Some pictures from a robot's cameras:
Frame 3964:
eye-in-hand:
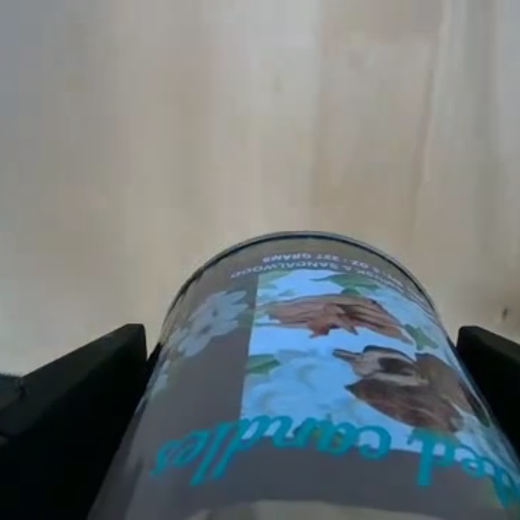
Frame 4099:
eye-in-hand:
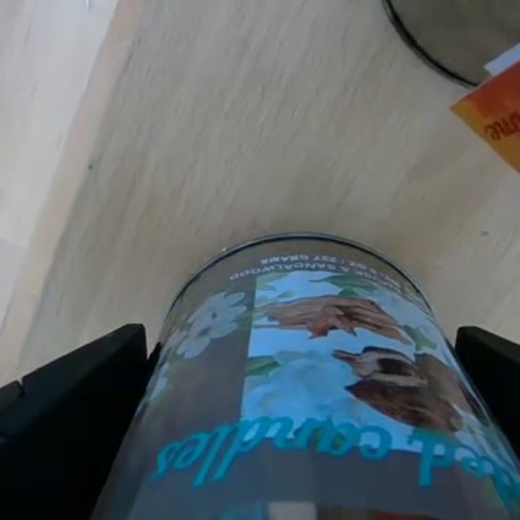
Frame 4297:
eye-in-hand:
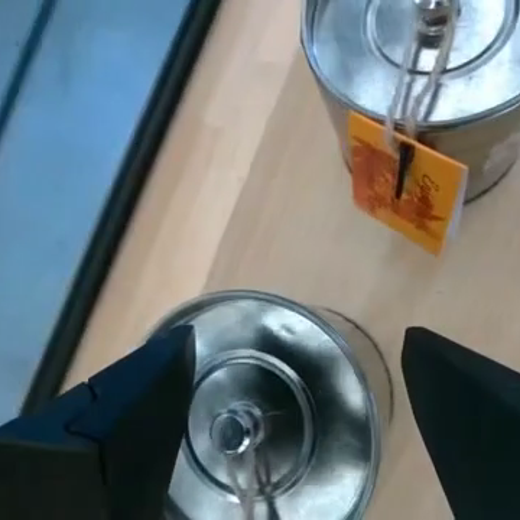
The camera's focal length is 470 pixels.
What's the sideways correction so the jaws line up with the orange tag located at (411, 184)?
3.6 centimetres to the right.
